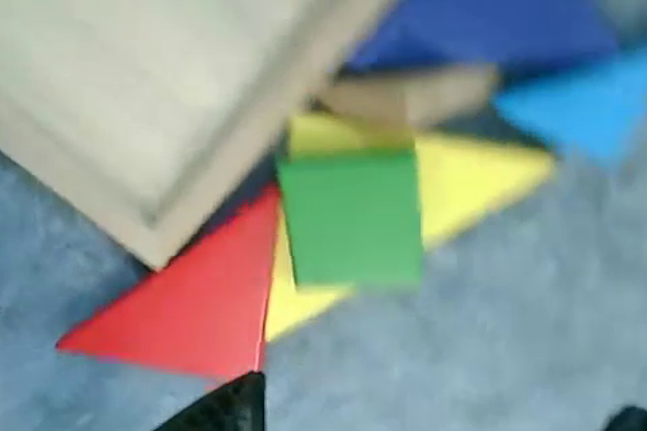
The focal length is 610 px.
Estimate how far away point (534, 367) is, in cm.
19.3
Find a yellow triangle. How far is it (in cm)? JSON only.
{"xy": [465, 185], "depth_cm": 16.2}
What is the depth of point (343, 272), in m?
0.163
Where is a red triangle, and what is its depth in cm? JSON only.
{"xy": [192, 305], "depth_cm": 18.4}
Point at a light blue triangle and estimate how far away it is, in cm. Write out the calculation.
Location: (595, 94)
Edge pixels: (589, 66), (620, 153)
Size in the image = sqrt((620 - 589)^2 + (153 - 66)^2) = 92 px
Actual size: about 2.3 cm
Depth = focal length * actual size / size in the image = 610 * 2.3 / 92 = 15.2 cm
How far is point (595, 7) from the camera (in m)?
0.134
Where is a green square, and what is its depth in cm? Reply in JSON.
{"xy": [351, 218], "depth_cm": 15.7}
